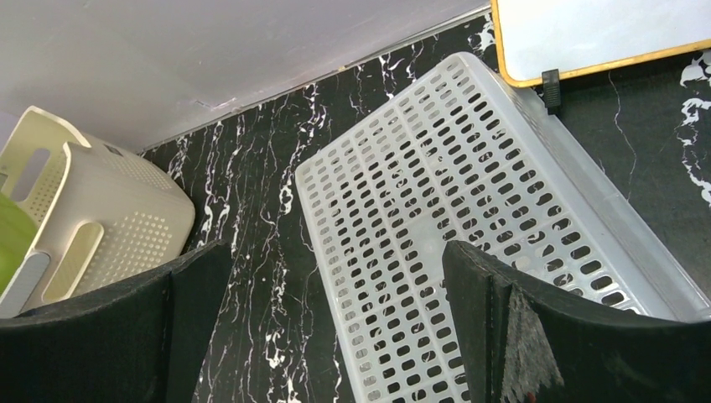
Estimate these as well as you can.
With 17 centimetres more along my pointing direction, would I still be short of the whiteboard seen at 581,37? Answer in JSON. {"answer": true}
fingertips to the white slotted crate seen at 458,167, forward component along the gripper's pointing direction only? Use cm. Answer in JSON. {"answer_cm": 10.6}
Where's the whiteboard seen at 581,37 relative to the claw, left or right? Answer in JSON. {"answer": "right"}
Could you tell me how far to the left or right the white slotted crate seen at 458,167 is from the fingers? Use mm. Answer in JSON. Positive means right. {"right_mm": 84}
